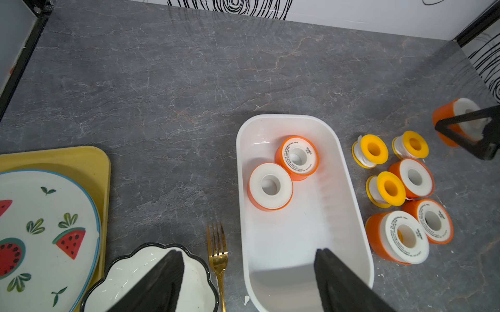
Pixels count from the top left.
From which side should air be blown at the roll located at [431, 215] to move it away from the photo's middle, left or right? Left
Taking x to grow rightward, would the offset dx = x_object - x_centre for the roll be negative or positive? Positive
